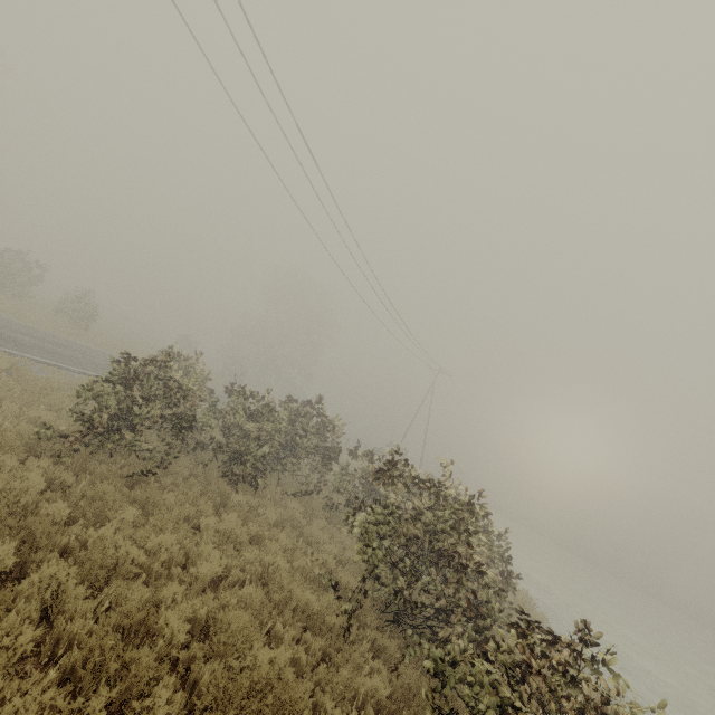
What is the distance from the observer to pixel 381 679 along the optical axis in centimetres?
564

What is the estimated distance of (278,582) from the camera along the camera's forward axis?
286 inches

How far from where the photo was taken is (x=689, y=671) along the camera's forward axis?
780 inches

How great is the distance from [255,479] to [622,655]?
18554 millimetres

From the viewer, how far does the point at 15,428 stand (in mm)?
7746

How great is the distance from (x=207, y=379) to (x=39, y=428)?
243 inches

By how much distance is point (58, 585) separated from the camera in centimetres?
504

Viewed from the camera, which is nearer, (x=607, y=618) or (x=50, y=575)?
(x=50, y=575)

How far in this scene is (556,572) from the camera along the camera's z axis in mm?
30141

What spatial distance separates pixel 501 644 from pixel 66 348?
836 inches

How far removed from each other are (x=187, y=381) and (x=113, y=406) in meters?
1.66

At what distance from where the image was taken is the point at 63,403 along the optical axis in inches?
433

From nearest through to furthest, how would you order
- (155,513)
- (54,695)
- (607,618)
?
(54,695), (155,513), (607,618)

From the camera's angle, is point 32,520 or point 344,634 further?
point 344,634

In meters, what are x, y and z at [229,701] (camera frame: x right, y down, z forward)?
(-1.63, 4.38, 4.55)

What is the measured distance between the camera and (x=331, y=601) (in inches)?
279

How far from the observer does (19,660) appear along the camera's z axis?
13.0 feet

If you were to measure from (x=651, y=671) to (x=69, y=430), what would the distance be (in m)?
24.5

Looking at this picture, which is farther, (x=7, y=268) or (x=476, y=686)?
(x=7, y=268)

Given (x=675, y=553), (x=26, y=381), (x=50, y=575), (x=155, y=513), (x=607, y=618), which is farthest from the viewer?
(x=675, y=553)
